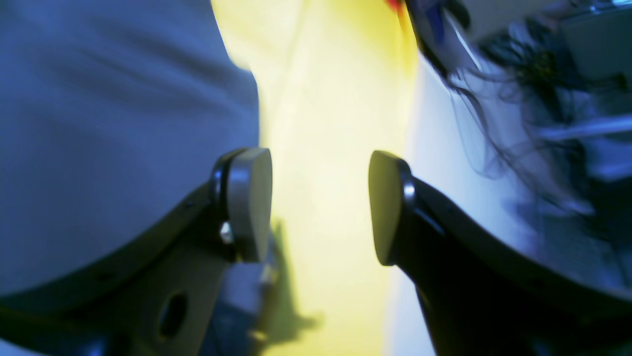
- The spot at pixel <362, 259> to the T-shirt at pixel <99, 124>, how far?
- 0.294 m
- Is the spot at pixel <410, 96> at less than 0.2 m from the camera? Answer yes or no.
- no
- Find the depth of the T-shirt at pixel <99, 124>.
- 0.189 m
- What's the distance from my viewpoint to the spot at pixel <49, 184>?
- 0.170 m
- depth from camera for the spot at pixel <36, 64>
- 0.171 m
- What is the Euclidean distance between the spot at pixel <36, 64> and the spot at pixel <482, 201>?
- 0.692 m
